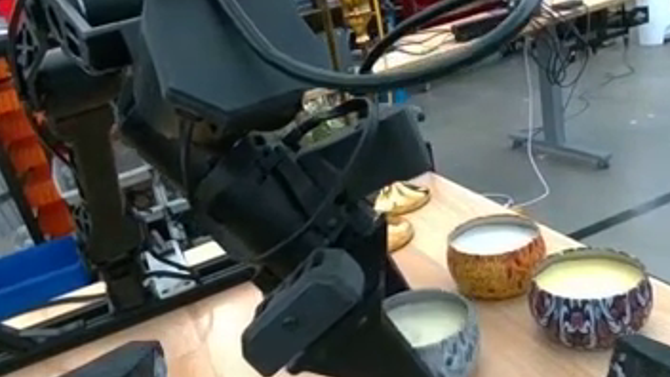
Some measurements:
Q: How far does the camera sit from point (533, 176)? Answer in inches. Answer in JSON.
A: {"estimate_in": 126.3}
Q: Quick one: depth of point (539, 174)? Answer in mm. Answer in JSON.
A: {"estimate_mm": 3215}
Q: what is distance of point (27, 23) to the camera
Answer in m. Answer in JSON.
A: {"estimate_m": 0.469}
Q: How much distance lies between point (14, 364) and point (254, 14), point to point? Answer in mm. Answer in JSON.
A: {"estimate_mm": 681}
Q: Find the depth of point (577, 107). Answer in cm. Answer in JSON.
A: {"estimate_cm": 405.7}
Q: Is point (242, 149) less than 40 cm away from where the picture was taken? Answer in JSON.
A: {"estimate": true}
